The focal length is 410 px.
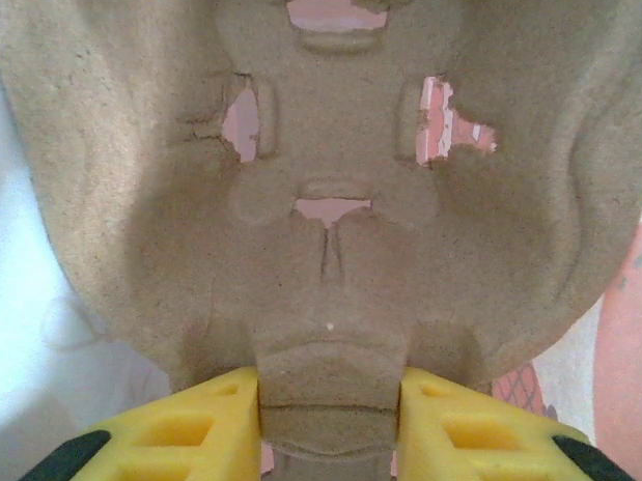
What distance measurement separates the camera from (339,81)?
9.7 centimetres

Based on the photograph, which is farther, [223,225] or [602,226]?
[223,225]

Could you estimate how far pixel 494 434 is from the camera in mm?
68

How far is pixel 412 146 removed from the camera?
0.335ft

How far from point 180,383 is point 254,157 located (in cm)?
5.7

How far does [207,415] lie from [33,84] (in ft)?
0.202

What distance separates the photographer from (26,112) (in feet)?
0.215

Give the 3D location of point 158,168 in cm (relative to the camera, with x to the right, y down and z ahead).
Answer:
(-3.2, -1.4, 7.9)

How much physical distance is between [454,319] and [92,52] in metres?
0.084

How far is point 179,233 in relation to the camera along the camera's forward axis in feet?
0.299

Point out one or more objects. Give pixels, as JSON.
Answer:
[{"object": "brown moulded-pulp cup carrier", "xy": [334, 202]}]

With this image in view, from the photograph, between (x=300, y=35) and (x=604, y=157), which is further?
(x=300, y=35)

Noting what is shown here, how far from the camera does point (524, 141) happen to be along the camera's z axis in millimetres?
75

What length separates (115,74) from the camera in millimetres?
68

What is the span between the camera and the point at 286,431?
3.38 inches

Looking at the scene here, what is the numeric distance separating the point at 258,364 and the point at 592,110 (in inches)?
3.00

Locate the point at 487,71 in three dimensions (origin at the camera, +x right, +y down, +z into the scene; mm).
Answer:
(34, -34, 81)
